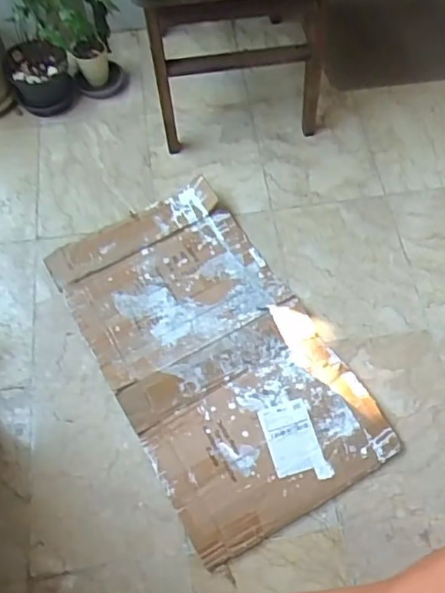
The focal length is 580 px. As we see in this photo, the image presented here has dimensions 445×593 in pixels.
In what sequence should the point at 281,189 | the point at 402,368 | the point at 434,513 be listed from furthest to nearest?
1. the point at 281,189
2. the point at 402,368
3. the point at 434,513

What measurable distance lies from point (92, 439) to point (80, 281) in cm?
39.2

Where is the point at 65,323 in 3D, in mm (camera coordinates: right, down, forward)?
(-365, 65, 1383)

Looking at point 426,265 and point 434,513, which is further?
point 426,265

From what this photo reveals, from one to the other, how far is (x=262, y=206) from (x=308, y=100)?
303 millimetres

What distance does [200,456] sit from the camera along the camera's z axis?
1172 millimetres

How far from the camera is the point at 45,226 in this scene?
1.503 meters

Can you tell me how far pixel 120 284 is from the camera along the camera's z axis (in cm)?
141.5

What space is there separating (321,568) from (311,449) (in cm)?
22.9

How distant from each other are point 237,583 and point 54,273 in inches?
32.23

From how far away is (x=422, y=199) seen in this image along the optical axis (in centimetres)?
152.1

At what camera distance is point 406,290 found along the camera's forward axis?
138.3 cm

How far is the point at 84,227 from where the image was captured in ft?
4.943

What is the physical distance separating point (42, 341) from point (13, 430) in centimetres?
21.5

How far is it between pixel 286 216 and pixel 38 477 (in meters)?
0.874

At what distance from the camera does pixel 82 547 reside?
111.7 centimetres

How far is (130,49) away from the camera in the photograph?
186.1 cm

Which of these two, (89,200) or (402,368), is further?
(89,200)

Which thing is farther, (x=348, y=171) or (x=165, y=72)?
(x=348, y=171)

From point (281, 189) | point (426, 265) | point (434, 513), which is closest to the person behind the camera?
point (434, 513)

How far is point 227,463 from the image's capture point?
1.157 m

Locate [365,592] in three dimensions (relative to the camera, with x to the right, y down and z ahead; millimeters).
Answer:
(79, 164, 306)

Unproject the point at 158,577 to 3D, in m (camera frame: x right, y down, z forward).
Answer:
(-0.123, 0.542, 1.092)
